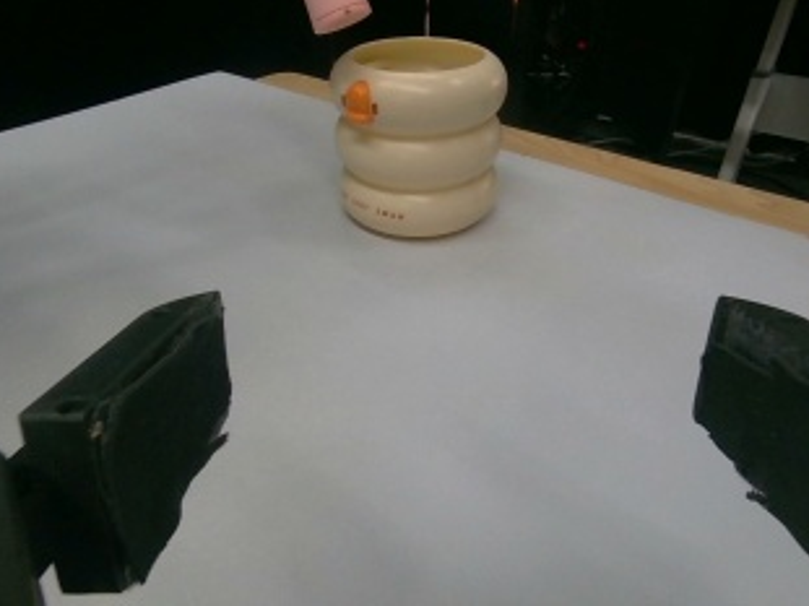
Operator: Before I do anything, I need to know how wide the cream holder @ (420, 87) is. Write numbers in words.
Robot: nine centimetres
